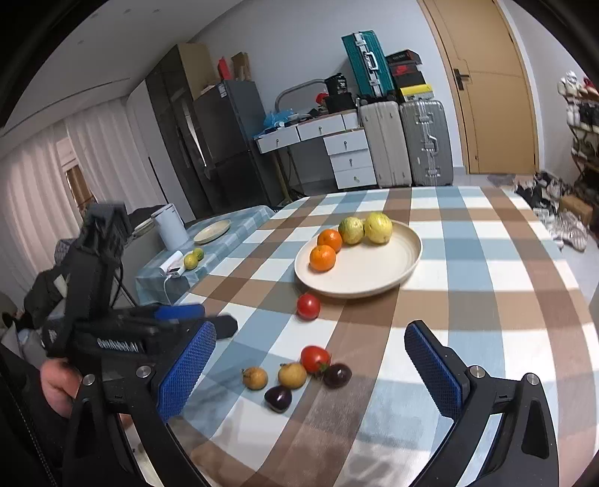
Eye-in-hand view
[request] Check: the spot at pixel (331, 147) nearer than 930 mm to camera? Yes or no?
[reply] no
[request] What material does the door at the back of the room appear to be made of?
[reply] The door appears to be made of wood.
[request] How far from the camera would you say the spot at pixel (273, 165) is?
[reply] 2264 mm
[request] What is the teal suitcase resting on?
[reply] The teal suitcase is resting on top of a light grey suitcase.
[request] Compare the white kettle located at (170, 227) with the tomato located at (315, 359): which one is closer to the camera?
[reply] the tomato
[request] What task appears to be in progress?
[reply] Fruits and vegetables appear to be getting sorted or moved on a table with grippers.
